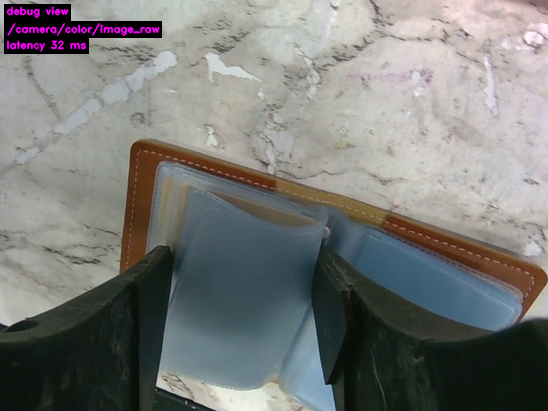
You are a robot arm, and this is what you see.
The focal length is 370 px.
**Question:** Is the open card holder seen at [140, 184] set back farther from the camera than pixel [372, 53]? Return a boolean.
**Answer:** True

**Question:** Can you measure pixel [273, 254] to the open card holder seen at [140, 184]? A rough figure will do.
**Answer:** Going straight from pixel [273, 254] to the open card holder seen at [140, 184] covers 6cm.

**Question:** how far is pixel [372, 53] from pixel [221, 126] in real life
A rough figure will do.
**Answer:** Pixel [221, 126] and pixel [372, 53] are 6cm apart.

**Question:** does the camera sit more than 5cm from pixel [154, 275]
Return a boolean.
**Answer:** True

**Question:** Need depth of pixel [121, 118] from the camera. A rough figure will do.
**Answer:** The picture puts pixel [121, 118] at a depth of 14cm.

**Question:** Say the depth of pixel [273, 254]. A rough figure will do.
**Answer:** The range from the camera to pixel [273, 254] is 13cm.

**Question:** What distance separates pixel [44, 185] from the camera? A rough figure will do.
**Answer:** The distance between the camera and pixel [44, 185] comes out to 16cm.

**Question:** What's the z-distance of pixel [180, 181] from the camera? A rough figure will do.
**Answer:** Pixel [180, 181] is at a depth of 14cm.

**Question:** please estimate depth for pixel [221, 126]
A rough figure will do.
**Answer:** The camera is separated from pixel [221, 126] by 14cm.

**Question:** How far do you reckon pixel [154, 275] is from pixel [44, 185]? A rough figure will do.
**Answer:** A string stretched from pixel [154, 275] to pixel [44, 185] would measure 9cm.

